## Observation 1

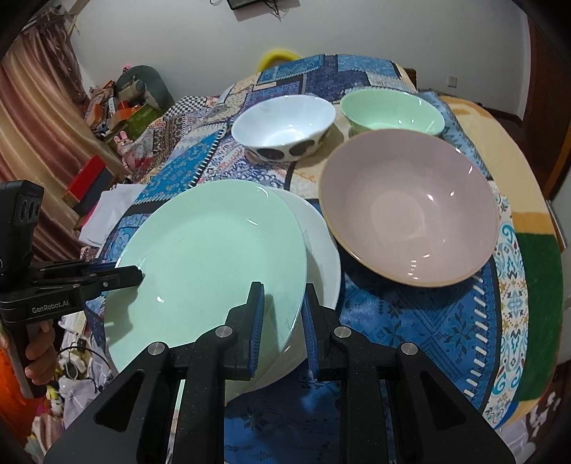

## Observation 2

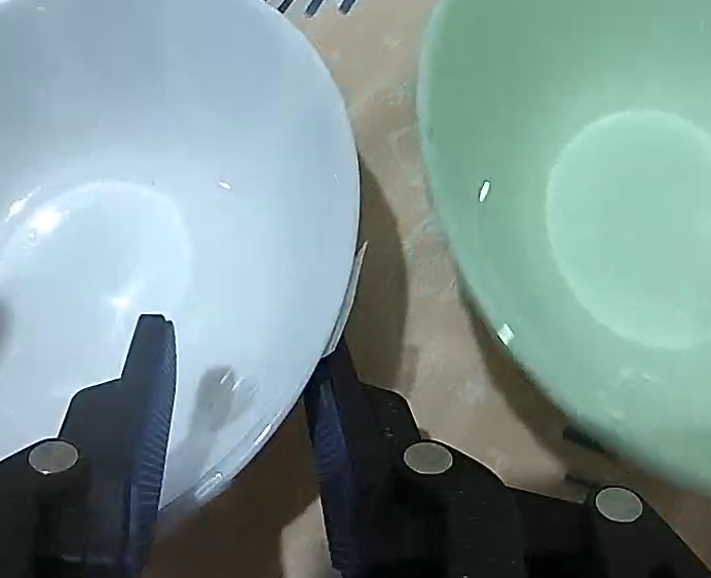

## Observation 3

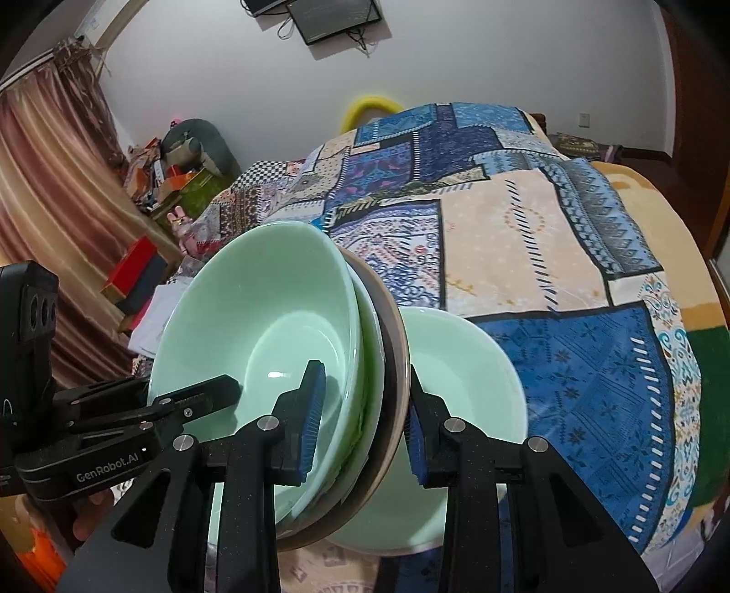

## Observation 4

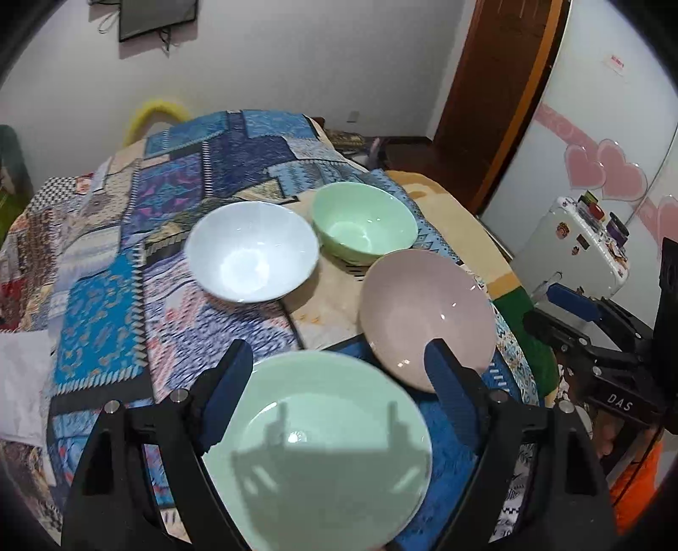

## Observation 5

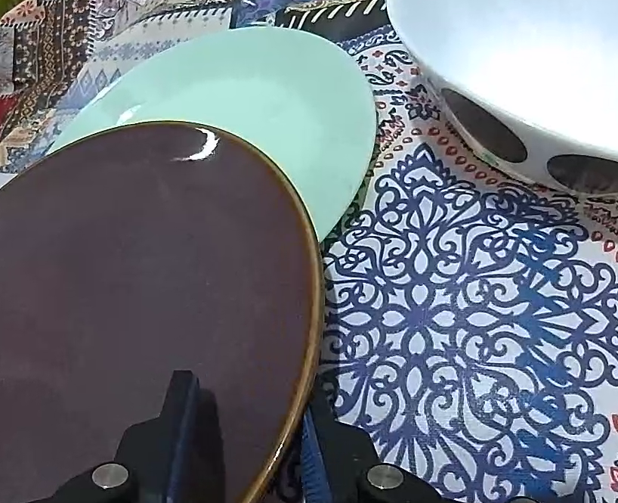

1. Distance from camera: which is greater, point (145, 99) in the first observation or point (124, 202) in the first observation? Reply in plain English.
Comparing point (145, 99) in the first observation with point (124, 202) in the first observation, the object at greater depth is point (145, 99) in the first observation.
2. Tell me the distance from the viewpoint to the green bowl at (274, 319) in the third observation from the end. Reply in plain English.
The distance from the camera to the green bowl at (274, 319) in the third observation from the end comes out to 16.0 cm.
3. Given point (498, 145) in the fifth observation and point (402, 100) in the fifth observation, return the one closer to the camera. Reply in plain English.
Out of point (498, 145) in the fifth observation and point (402, 100) in the fifth observation, closest to the camera is point (498, 145) in the fifth observation.
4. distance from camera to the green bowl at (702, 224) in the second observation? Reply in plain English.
The green bowl at (702, 224) in the second observation has a depth from the camera of 14.8 cm.
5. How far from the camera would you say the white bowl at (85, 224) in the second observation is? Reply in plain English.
The white bowl at (85, 224) in the second observation lies at roughly 16.4 cm from the camera.
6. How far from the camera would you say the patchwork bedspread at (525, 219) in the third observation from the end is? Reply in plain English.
Seen from the camera, the patchwork bedspread at (525, 219) in the third observation from the end lies at a depth of 28.6 cm.
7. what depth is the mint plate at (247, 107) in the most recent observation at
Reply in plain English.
The image puts the mint plate at (247, 107) in the most recent observation at a depth of 22.8 cm.
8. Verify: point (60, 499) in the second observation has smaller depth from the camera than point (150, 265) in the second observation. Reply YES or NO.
YES
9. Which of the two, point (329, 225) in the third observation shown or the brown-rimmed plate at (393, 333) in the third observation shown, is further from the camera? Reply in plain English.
Of point (329, 225) in the third observation shown and the brown-rimmed plate at (393, 333) in the third observation shown, the more remote from the camera is point (329, 225) in the third observation shown.
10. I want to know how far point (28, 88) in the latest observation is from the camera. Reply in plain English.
Measured from the camera, point (28, 88) in the latest observation is 72.4 cm away.
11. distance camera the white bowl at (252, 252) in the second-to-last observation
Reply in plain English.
Seen from the camera, the white bowl at (252, 252) in the second-to-last observation lies at a depth of 31.3 cm.
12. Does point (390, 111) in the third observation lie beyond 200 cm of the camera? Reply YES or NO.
NO
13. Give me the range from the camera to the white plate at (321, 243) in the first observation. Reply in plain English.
Seen from the camera, the white plate at (321, 243) in the first observation lies at a depth of 16.6 cm.
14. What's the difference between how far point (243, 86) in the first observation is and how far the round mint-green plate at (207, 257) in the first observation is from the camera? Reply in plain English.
Along the depth axis, point (243, 86) in the first observation lies beyond the round mint-green plate at (207, 257) in the first observation by 54.9 cm.
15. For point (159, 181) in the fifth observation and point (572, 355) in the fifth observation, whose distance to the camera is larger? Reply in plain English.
Between point (159, 181) in the fifth observation and point (572, 355) in the fifth observation, the object deeper in the scene is point (159, 181) in the fifth observation.
